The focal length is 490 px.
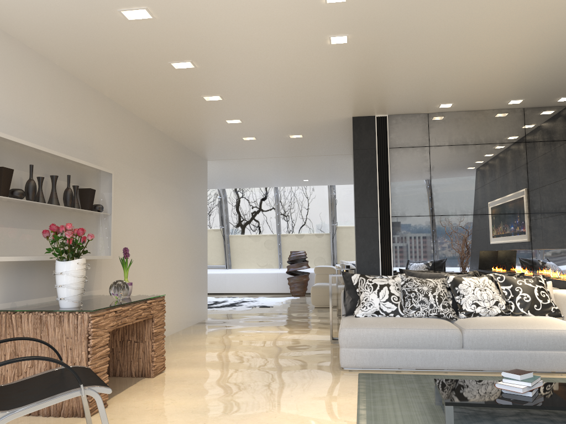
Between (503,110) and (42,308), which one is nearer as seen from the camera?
(42,308)

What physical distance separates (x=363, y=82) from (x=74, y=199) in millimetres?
3055

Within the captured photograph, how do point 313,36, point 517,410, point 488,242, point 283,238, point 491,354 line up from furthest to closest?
point 283,238 > point 488,242 > point 491,354 > point 313,36 > point 517,410

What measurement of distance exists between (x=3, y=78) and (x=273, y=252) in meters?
11.0

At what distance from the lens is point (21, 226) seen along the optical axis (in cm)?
370

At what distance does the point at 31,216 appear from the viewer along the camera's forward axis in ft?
12.5

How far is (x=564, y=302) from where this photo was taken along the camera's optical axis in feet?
17.2

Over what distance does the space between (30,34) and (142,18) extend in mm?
985

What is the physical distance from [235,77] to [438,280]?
3.06 meters

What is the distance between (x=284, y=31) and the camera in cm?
388

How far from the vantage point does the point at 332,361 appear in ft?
17.0

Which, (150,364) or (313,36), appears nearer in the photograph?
(313,36)

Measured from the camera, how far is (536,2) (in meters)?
3.49

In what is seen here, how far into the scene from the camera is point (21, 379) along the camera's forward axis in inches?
117

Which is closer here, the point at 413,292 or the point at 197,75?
the point at 197,75

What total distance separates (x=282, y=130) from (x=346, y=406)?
14.0 feet

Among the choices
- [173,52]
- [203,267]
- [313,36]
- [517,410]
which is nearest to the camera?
[517,410]

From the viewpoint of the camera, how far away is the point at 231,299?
12.5 m

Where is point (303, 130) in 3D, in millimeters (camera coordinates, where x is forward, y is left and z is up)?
(7011, -296, 1166)

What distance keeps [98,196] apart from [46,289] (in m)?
1.04

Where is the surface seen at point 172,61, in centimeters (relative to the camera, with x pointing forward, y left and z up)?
(445, 101, 137)

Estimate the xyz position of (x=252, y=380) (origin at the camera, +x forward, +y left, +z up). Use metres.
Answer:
(4.44, 0.27, -1.53)

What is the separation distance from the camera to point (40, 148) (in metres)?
3.95
